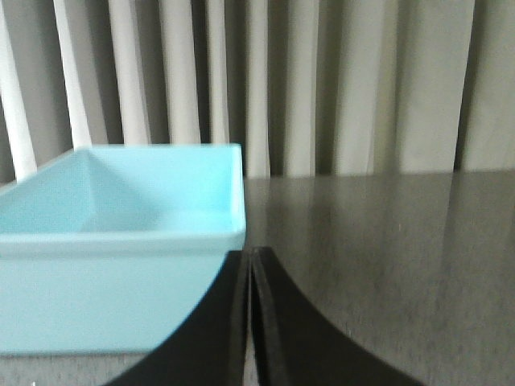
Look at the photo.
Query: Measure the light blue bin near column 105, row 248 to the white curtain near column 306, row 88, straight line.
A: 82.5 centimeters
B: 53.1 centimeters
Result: B
